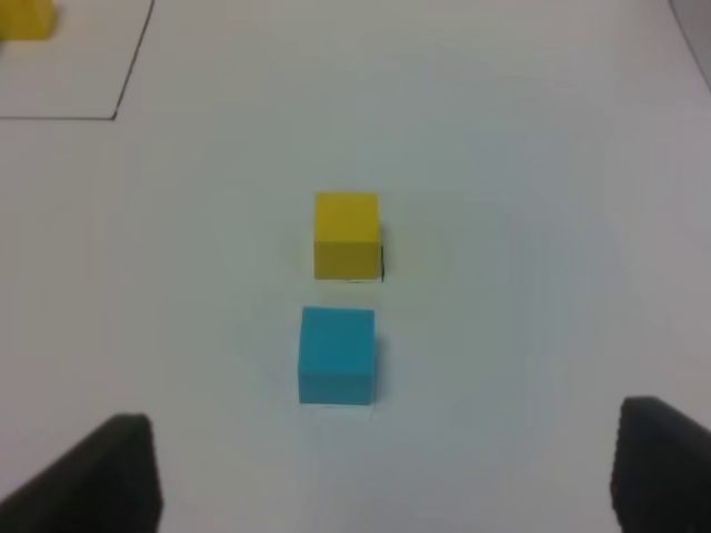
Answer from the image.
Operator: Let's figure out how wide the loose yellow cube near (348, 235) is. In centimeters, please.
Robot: ~3.3 cm.
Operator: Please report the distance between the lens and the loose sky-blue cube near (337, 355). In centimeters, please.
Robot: ~29.9 cm.
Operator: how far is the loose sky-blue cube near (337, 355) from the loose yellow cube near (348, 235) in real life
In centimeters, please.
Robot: ~6.9 cm.
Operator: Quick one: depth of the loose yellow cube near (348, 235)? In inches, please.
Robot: ~13.4 in.
